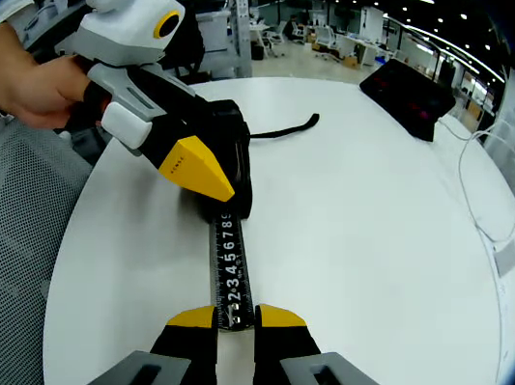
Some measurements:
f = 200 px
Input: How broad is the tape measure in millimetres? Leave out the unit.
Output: 23
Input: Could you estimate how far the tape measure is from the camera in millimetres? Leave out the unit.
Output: 127
